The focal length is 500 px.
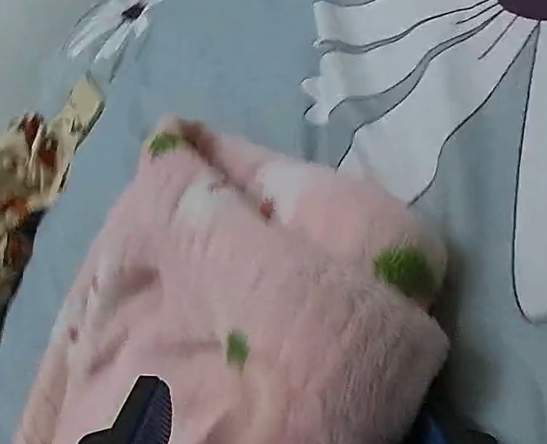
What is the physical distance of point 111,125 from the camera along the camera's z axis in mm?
414

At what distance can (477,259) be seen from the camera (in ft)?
0.35

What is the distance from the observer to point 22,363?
0.41 meters

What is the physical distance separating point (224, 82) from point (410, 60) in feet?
0.46

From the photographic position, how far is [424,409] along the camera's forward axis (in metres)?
0.10

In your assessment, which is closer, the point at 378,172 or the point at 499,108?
the point at 499,108

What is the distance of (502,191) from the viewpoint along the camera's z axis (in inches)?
4.26

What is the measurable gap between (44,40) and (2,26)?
0.17 m

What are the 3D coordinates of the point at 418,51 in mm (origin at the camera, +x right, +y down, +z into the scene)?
(46, -55, 150)

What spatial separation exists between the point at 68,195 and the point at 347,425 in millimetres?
440

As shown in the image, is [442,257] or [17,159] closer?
[442,257]

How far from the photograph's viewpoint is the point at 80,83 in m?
0.57

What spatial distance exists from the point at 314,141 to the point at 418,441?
0.11 metres

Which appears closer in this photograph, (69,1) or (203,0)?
(203,0)

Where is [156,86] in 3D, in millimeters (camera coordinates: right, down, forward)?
(-90, -105, 368)

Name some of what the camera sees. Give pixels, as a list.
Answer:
- garment (252,350)

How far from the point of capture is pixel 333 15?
202 mm

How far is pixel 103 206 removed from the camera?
1.152ft
